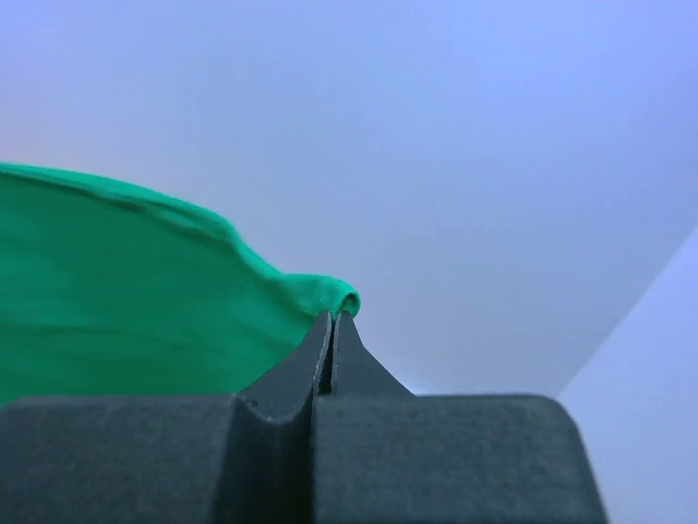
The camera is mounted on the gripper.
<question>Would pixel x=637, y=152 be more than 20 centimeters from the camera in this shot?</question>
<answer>Yes.</answer>
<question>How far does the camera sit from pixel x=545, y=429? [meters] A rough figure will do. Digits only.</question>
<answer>0.03</answer>
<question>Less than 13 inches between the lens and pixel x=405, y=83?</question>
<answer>No.</answer>
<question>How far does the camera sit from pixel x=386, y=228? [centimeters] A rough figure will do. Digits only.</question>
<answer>65</answer>
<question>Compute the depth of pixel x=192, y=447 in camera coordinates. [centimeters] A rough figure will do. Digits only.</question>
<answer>3</answer>
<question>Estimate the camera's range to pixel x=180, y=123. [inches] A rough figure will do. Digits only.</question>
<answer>26</answer>
